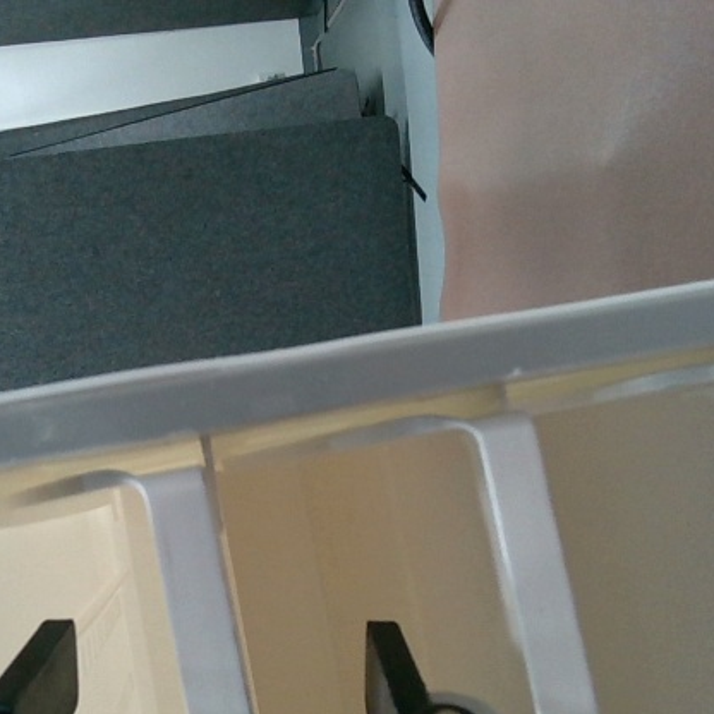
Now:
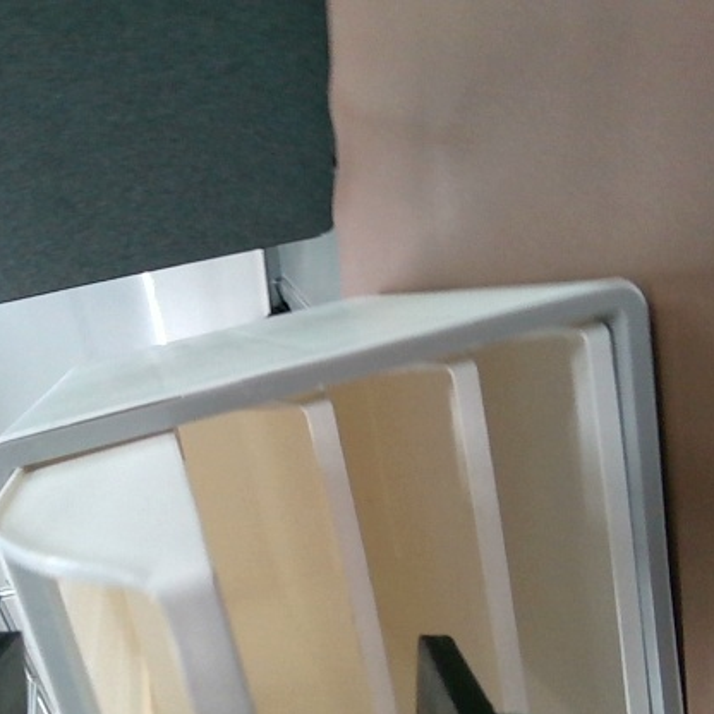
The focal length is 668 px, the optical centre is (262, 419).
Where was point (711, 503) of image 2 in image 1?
out of view
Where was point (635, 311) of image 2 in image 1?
out of view
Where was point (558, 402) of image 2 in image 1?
out of view
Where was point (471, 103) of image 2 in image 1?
[660, 99]
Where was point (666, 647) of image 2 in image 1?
out of view
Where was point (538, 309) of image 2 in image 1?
out of view
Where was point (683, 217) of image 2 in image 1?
out of view
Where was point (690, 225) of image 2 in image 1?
out of view
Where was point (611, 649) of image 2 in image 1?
out of view
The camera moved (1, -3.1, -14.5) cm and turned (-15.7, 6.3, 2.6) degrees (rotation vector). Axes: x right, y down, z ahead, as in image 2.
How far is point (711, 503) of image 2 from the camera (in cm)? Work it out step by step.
Match in image 1: out of view, so can't triangulate
Estimated depth ≈ 28.8 cm
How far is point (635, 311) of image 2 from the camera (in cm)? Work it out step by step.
Match in image 1: out of view, so can't triangulate
Estimated depth ≈ 29.0 cm
